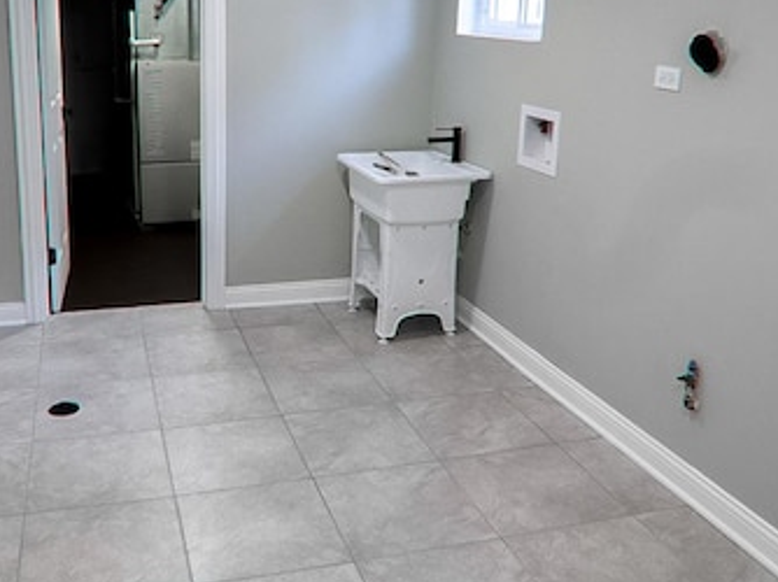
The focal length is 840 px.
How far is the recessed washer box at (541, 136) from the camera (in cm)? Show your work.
Edges: (541, 108), (536, 172)
Physical size ≈ 26.6 cm
Size in the image = √((541 - 536)² + (172 - 108)²) = 64 px
Distance = focal length · physical size / size in the image = 840 · 26.6 / 64 = 349.1 cm
